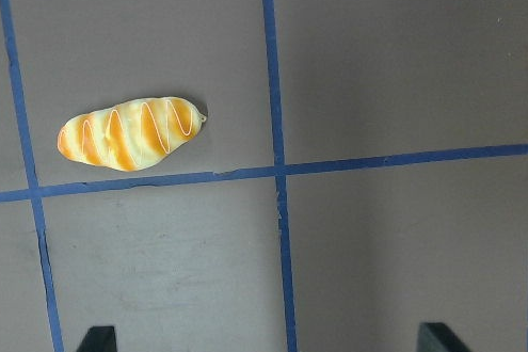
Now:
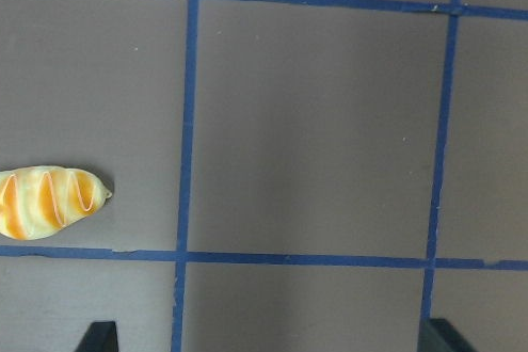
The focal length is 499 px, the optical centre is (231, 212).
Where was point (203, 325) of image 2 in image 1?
[308, 235]
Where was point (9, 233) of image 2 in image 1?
[119, 165]
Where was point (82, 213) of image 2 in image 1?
[183, 138]
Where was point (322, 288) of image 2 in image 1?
[424, 185]
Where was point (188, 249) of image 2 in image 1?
[286, 162]
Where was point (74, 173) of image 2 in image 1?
[169, 100]
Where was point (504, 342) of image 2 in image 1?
out of view
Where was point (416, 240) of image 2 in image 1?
[521, 125]
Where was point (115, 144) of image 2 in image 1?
[204, 68]
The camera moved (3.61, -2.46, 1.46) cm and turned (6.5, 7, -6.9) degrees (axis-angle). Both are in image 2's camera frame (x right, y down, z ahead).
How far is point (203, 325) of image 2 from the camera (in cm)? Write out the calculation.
In image 1: (308, 235)
Lens distortion: small
With the camera's turn undone = (308, 235) rotated by (-6.5, -7, 6.9) degrees = (240, 297)
Disparity in x = 240 - 203 = 37 px
Pixels from centre = 240 - 231 = 9 px
Depth = (focal length * move right - pixels from centre * move ahead) / disparity = (499 * 3.61 - 9 * 1.46) / 37 = (1801.39 - 13.14) / 37 = 1788.25 / 37 = 48.3 cm
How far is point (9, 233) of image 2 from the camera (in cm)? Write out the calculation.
In image 1: (119, 165)
Lens distortion: small
With the camera's turn undone = (119, 165) rotated by (-6.5, -7, 6.9) degrees = (57, 204)
Disparity in x = 57 - 9 = 48 px
Pixels from centre = 57 - 231 = -174 px
Depth = (focal length * move right - pixels from centre * move ahead) / disparity = (499 * 3.61 - (-174) * 1.46) / 48 = (1801.39 - (-254.04)) / 48 = 2055.43 / 48 = 42.8 cm
